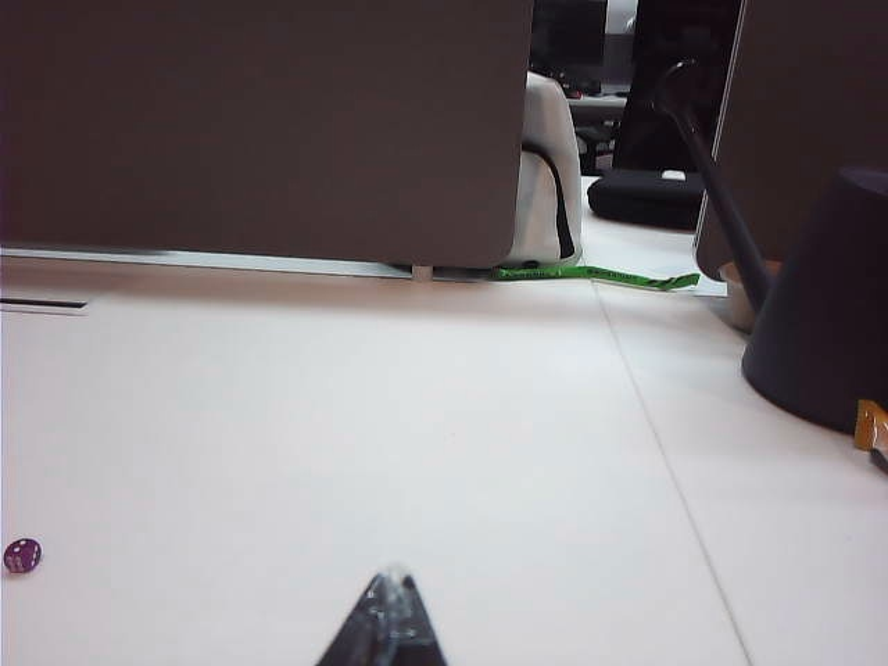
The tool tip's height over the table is 17.6 centimetres.
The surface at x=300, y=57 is 23.1 centimetres above the table.
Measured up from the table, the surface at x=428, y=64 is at 22.9 centimetres.
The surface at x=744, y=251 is 8.6 centimetres above the table.
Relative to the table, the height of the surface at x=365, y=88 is 20.5 centimetres.
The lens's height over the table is 25.0 centimetres.
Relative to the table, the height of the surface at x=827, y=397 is 2.3 centimetres.
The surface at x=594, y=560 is 0.0 centimetres above the table.
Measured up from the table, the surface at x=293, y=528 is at 0.0 centimetres.
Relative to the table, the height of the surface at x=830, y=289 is 9.7 centimetres.
